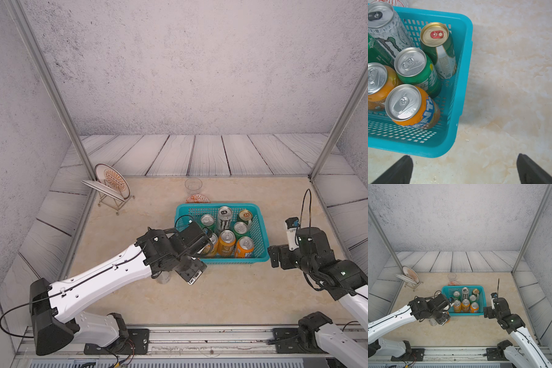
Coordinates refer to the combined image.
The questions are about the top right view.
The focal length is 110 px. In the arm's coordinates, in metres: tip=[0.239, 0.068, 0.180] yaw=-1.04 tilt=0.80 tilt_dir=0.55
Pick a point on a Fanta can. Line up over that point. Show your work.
Fanta can: at (411, 106)
Going straight down, the gripper lands at: (466, 142)
Offset right in the image ≈ -0.082 m
Offset up in the image ≈ 0.053 m
Image right, in the arm's axes = (cos(yaw), sin(yaw)) = (cos(-1.04), sin(-1.04)) = (0.506, -0.862)
Image up, in the arm's axes = (-sin(yaw), cos(yaw)) = (0.862, 0.506)
Move = offset right · image right + offset up · image up = -0.082 · (0.506, -0.862) + 0.053 · (0.862, 0.506) = (0.004, 0.098) m
Target = tip + move = (0.239, 0.068) + (0.004, 0.098) = (0.243, 0.166) m
Length of the move = √(0.004² + 0.098²) = 0.098 m
Lined up already (within 0.02 m)? 0.098 ≥ 0.02, so no
